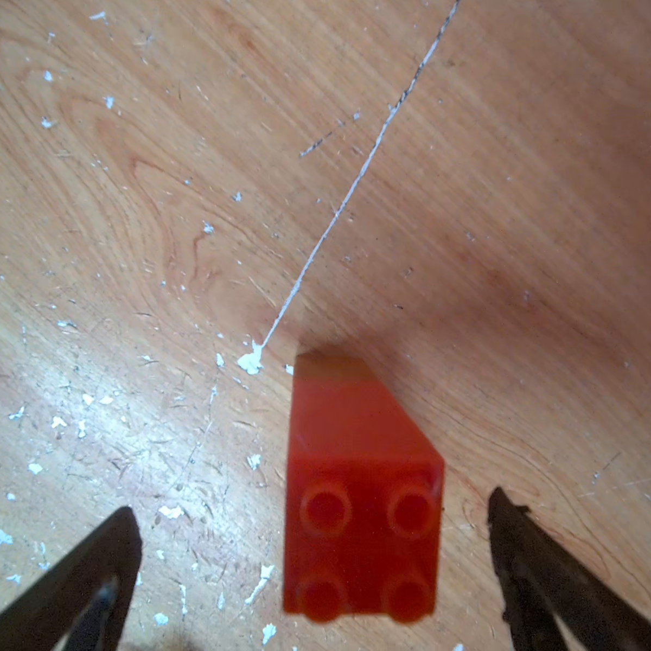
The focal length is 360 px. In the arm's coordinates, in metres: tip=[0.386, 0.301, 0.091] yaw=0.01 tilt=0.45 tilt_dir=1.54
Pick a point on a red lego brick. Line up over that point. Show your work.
Red lego brick: pixel (364, 508)
Going straight down, the gripper lands at: (317, 525)
Offset right in the image ≈ 0.008 m
Offset up in the image ≈ 0.015 m
Image right, in the arm's axes = (cos(yaw), sin(yaw)) = (cos(0.01), sin(0.01)) = (1.000, 0.010)
Image up, in the arm's axes = (-sin(yaw), cos(yaw)) = (-0.010, 1.000)
Move = offset right × image right + offset up × image up = 0.008 × (1.000, 0.010) + 0.015 × (-0.010, 1.000) = (0.008, 0.015) m
Target = tip + move = (0.386, 0.301) + (0.008, 0.015) = (0.394, 0.316) m
Length of the move = √(0.008² + 0.015²) = 0.017 m
Lined up before moving (within 0.02 m)? 0.017 < 0.02, so yes
